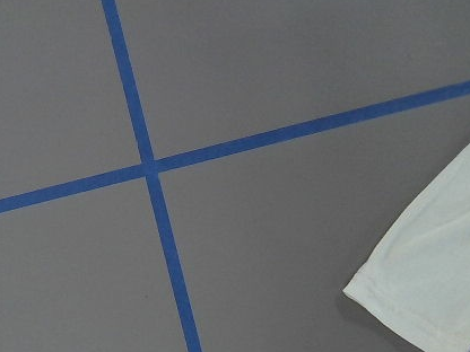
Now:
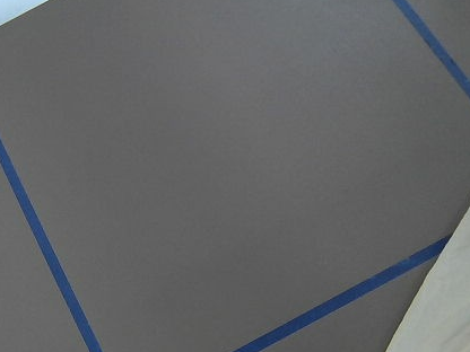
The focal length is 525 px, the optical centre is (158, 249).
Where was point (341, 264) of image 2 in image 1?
[430, 61]
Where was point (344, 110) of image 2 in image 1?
out of view
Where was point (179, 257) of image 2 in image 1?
[250, 9]
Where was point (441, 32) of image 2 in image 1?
out of view
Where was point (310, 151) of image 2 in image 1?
out of view
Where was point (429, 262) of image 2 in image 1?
out of view
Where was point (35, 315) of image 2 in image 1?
[71, 36]
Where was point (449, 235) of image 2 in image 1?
out of view
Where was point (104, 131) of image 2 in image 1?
out of view
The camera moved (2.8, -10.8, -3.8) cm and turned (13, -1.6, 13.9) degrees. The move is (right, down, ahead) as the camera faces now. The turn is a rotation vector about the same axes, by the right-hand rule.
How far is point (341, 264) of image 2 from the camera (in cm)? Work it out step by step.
In image 1: (430, 61)
Lens distortion: small
With the camera's turn undone = (430, 61) rotated by (-13, 1.6, -13.9) degrees = (394, 127)
Parallax in y = 127 - 264 = -137 px
Pixels from centre = 127 - 249 = -122 px
Depth = (focal length · move down - pixels from centre · move ahead) / parallax = (525 · (-10.8) - (-122) · (-3.8)) / (-137) = (-5670 - 463.6) / (-137) = -6133.6 / (-137) = 44.8 cm
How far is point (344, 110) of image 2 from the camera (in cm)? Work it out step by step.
In image 1: out of view, so can't triangulate
Depth ≈ 47.7 cm
